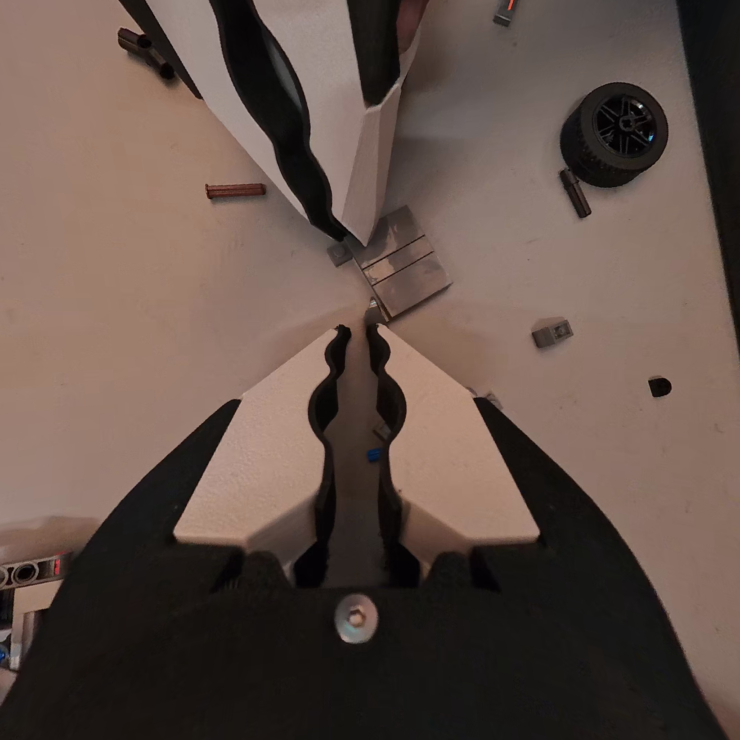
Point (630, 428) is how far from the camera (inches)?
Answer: Its depth is about 6.6 in.
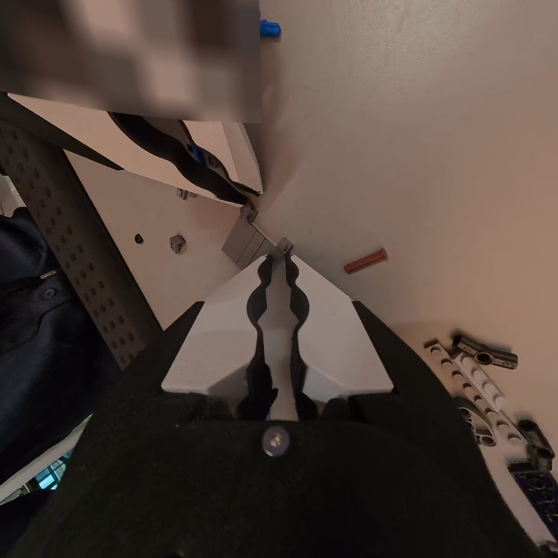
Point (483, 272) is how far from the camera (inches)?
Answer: Its depth is about 4.3 in.
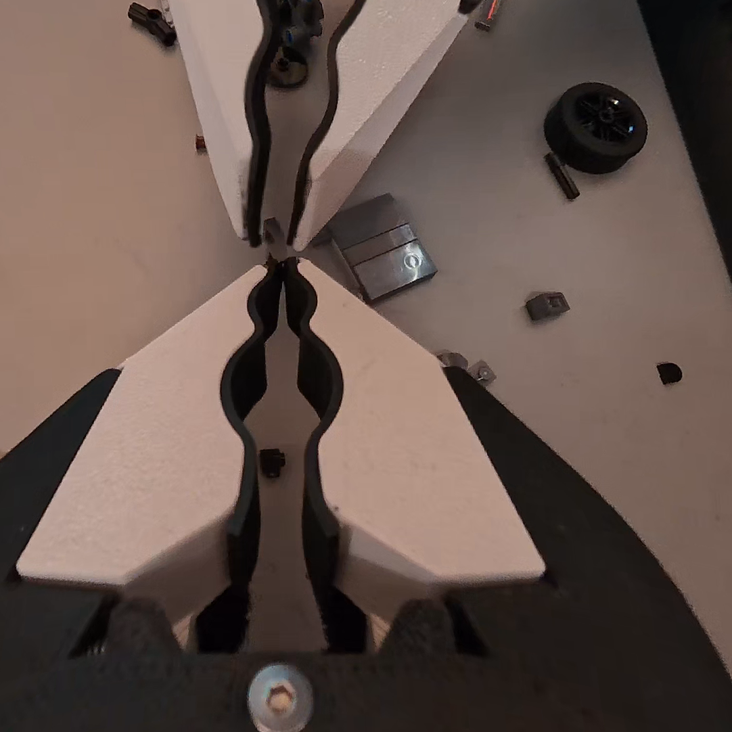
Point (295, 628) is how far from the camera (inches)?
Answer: Its depth is about 7.1 in.
